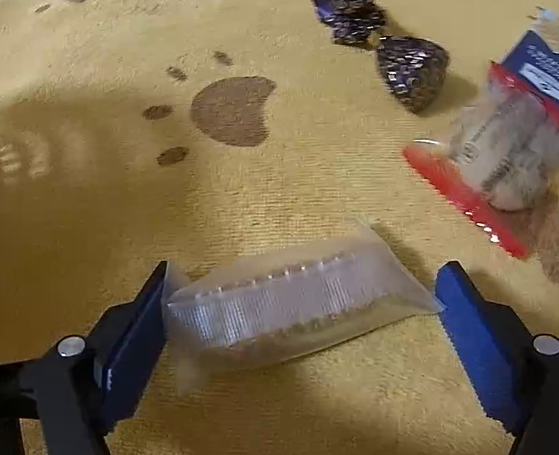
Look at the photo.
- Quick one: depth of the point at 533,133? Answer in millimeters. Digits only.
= 121
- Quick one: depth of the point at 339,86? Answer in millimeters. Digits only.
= 168
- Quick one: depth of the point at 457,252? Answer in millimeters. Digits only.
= 129
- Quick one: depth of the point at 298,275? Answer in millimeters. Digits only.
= 118
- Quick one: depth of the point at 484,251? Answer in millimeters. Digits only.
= 128
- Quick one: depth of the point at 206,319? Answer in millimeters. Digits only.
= 112
